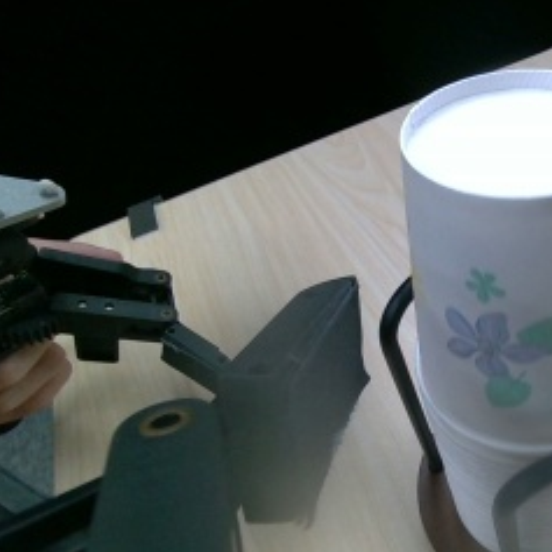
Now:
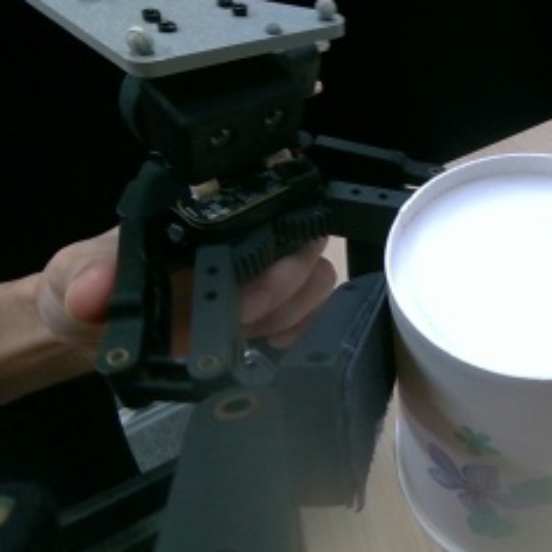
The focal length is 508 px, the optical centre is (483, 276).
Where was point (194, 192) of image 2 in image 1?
out of view
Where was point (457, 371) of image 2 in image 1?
moved
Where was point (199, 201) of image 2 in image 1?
out of view
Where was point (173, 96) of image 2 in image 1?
out of view
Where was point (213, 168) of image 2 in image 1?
out of view
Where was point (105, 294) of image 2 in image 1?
out of view
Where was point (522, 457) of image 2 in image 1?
moved
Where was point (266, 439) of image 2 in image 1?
on the gripper
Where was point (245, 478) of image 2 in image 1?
on the gripper
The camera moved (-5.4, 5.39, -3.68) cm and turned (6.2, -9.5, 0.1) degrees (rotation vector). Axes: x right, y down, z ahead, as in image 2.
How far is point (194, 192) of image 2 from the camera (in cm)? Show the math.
In image 1: out of view, so can't triangulate
Estimated depth ~ 16.4 cm
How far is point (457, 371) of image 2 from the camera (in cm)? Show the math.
In image 1: it moved, so can't triangulate
Estimated depth ~ 7.5 cm
